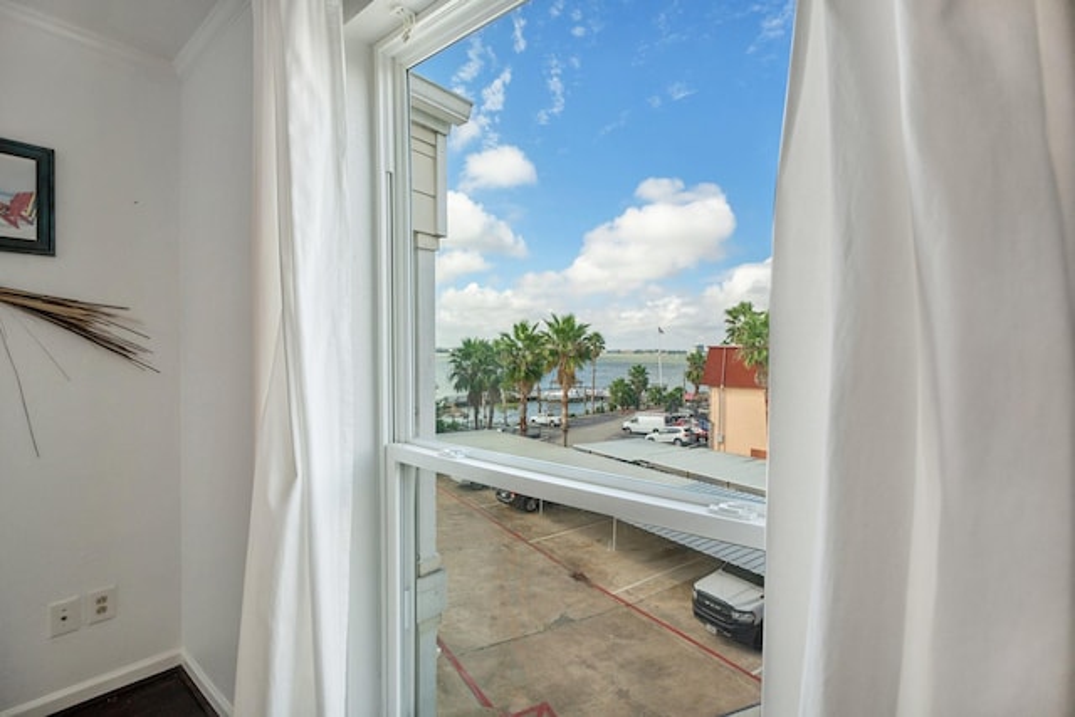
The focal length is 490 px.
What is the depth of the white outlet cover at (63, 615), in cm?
170.9
